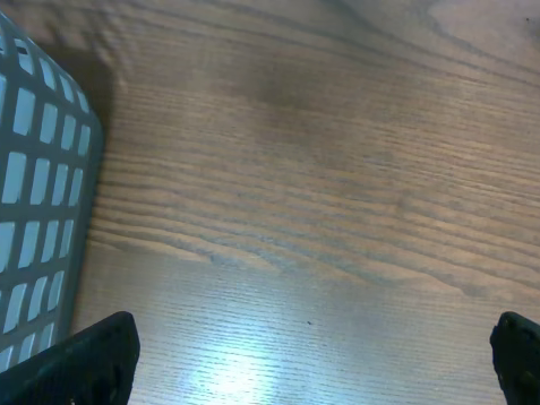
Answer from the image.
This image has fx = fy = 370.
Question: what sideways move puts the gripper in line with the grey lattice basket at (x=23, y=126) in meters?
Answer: 0.148 m to the left

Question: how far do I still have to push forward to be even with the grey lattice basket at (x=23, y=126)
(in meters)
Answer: 0.115 m

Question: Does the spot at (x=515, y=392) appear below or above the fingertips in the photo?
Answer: below

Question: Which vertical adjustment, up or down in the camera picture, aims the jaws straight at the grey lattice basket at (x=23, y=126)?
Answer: up

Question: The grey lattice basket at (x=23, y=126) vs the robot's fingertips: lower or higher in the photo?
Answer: higher

